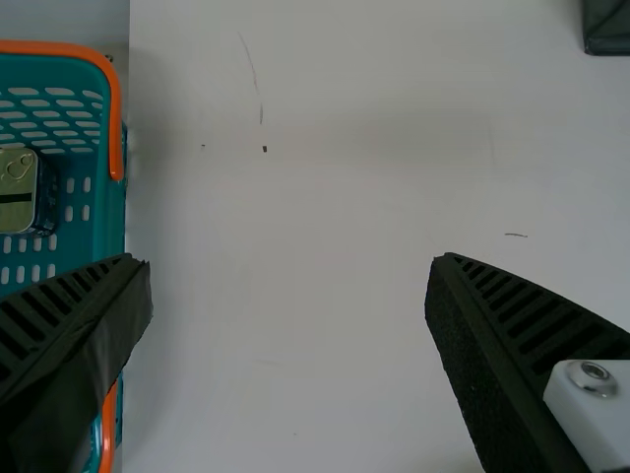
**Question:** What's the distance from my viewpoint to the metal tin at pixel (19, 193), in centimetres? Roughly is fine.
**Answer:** Somewhere near 43 cm.

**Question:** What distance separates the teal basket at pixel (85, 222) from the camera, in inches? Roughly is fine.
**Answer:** The camera is 19 in from the teal basket at pixel (85, 222).

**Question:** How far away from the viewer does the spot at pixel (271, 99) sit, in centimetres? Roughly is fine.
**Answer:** 38 cm, roughly.

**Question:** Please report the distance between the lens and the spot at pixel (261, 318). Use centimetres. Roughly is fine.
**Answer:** 34 cm from the camera.

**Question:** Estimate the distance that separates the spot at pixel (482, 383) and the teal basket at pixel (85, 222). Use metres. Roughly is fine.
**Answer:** roughly 0.52 m

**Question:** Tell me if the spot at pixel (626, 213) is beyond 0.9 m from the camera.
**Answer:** No

